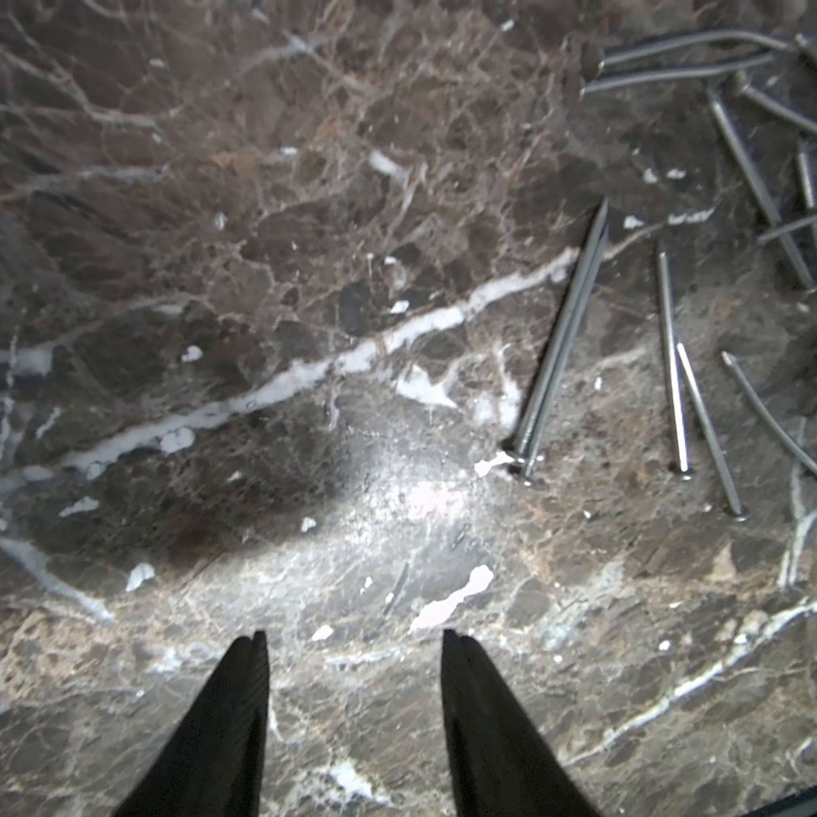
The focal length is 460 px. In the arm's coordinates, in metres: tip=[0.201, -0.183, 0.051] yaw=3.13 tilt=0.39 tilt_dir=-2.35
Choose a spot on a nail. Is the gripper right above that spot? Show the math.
Nail: pixel (689, 372)
Going straight down, the gripper lands at: (320, 557)
Gap right in the image ≈ 0.123 m
Gap up in the image ≈ 0.046 m
Image right, in the arm's axes = (cos(yaw), sin(yaw)) = (cos(3.13), sin(3.13)) = (-1.000, 0.012)
Image up, in the arm's axes = (-sin(yaw), cos(yaw)) = (-0.012, -1.000)
Move = gap right × image right + gap up × image up = 0.123 × (-1.000, 0.012) + 0.046 × (-0.012, -1.000) = (-0.124, -0.045) m
Goal = tip + move = (0.201, -0.183) + (-0.124, -0.045) = (0.077, -0.228) m
Distance to move = √((-0.124)² + (-0.045)²) = 0.132 m
Lined up (within 0.02 m)? 0.132 ≥ 0.02, so no
